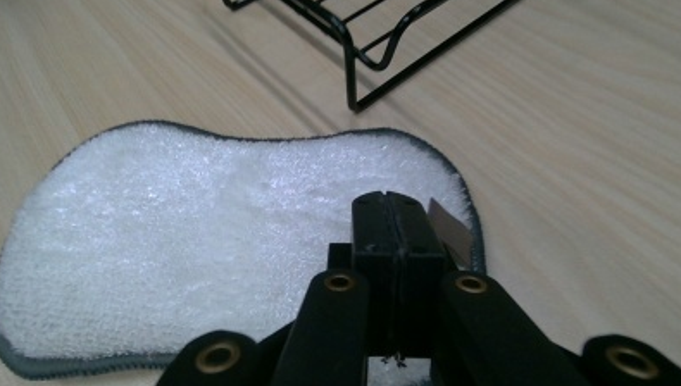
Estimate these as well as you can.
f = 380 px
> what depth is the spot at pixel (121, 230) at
roughly 0.141 meters
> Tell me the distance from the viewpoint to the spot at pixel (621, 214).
roughly 0.141 meters
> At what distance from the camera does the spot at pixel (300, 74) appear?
roughly 0.186 meters
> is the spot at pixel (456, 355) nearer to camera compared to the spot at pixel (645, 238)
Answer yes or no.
yes
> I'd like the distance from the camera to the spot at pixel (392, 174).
roughly 0.152 meters
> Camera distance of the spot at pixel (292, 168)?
roughly 0.149 meters
